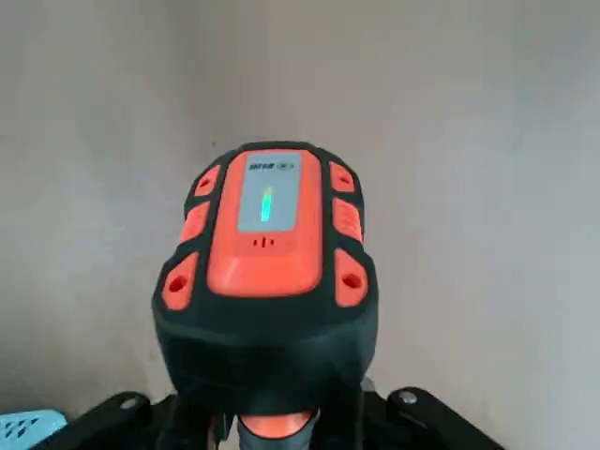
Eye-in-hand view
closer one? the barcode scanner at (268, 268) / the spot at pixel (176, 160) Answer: The barcode scanner at (268, 268)
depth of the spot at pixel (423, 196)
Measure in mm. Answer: 422 mm
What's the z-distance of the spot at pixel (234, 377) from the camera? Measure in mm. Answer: 95 mm
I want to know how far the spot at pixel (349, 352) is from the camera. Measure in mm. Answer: 98 mm
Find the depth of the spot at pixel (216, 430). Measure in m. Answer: 0.109 m
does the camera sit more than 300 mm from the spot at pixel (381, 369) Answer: Yes
